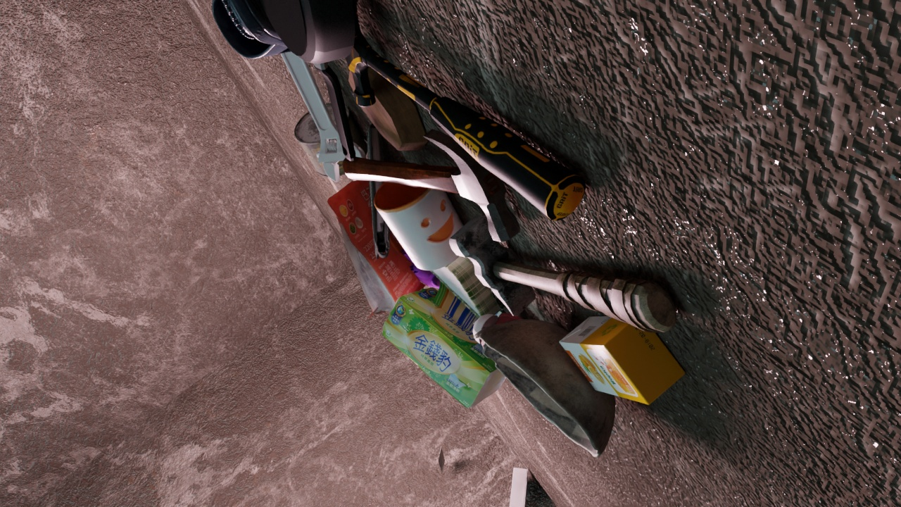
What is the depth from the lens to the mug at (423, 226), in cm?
79.6
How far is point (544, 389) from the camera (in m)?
0.653
